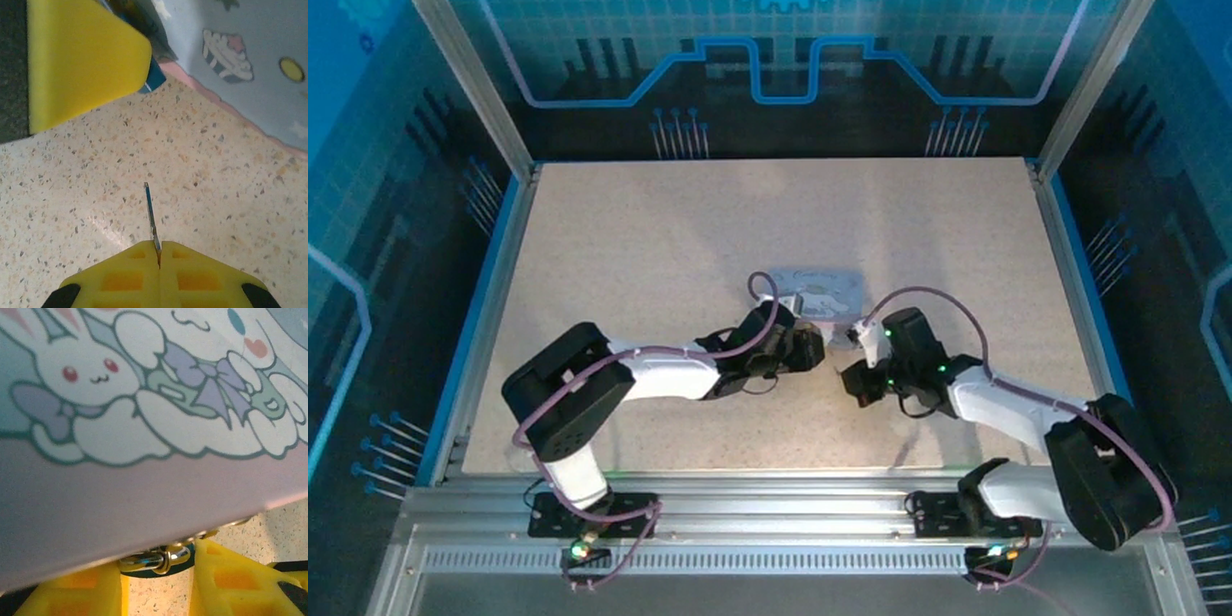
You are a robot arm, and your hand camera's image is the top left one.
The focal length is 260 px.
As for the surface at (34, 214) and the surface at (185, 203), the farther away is the surface at (34, 214).
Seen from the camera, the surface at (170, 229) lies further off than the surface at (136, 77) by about 5.2 centimeters.
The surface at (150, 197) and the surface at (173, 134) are 3.6 centimeters apart.
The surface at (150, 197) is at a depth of 13.5 centimeters.
